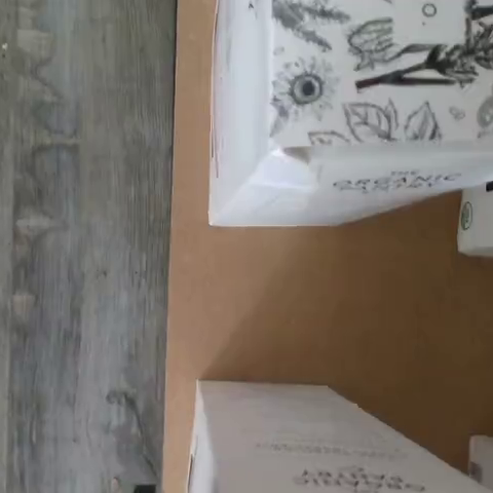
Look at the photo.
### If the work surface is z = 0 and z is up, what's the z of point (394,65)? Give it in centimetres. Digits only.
18.6

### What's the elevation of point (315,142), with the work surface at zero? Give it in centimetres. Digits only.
18.5

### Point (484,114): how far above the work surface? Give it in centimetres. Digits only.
18.7

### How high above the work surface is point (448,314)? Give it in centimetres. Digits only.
0.0

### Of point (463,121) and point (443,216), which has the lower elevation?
point (443,216)

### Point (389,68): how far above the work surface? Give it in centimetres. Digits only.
18.6

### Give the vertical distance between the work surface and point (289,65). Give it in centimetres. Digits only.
18.3

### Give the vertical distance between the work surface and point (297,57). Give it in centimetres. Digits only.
18.4

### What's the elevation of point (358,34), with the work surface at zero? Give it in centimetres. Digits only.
18.5

